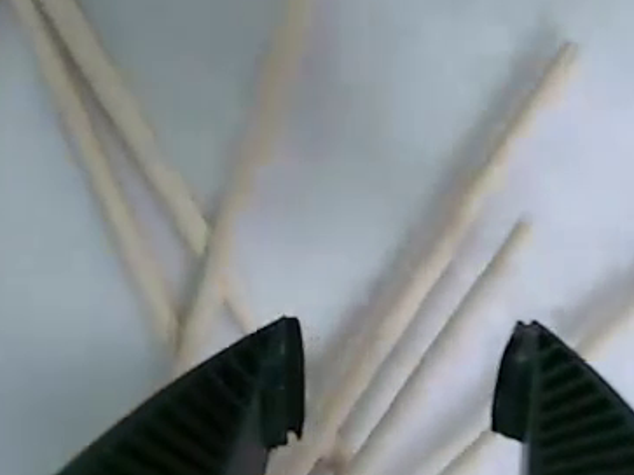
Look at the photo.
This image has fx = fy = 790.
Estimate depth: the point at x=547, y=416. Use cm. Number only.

10.4

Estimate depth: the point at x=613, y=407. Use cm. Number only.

10.4

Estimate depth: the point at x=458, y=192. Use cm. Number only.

15.5

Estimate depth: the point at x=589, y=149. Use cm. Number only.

15.0

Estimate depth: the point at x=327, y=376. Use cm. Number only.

16.6

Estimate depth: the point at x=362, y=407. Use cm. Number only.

16.6

